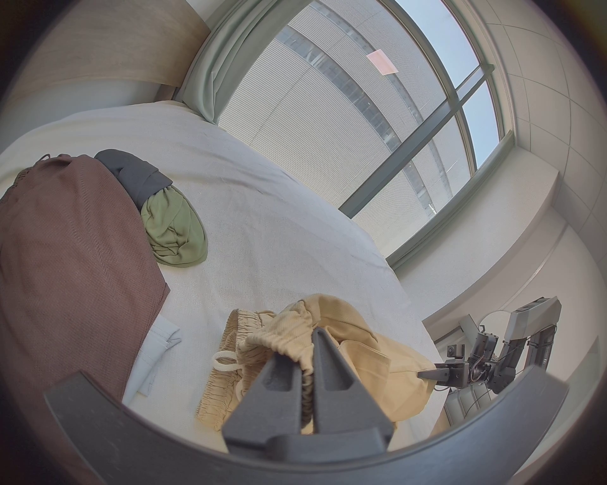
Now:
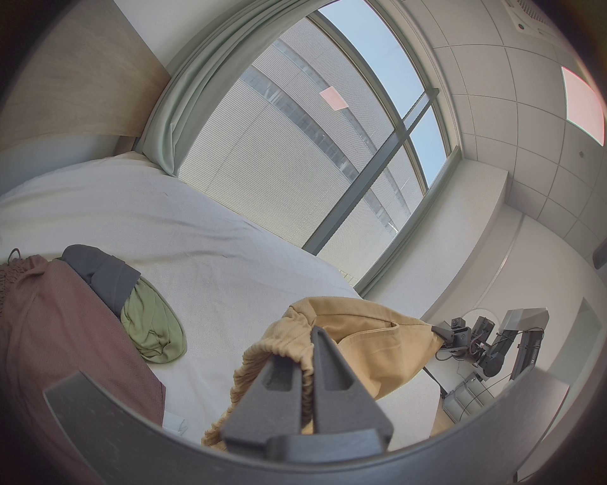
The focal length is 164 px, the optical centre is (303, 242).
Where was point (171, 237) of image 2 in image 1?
[207, 165]
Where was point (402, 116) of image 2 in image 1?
[455, 86]
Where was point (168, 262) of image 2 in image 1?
[202, 183]
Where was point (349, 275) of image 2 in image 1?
[381, 245]
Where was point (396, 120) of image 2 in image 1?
[449, 88]
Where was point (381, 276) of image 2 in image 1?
[415, 253]
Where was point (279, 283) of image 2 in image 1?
[312, 229]
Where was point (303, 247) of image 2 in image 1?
[339, 208]
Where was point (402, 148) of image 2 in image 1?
[453, 119]
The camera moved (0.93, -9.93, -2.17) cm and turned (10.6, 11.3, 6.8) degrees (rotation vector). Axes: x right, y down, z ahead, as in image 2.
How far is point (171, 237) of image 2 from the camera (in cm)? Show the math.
Same point in image 1: (207, 165)
Lens distortion: too large to triangulate
Estimated depth ≈ 40.0 cm
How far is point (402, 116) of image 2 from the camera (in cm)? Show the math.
Same point in image 1: (455, 86)
Lens distortion: too large to triangulate
Estimated depth ≈ 135.7 cm
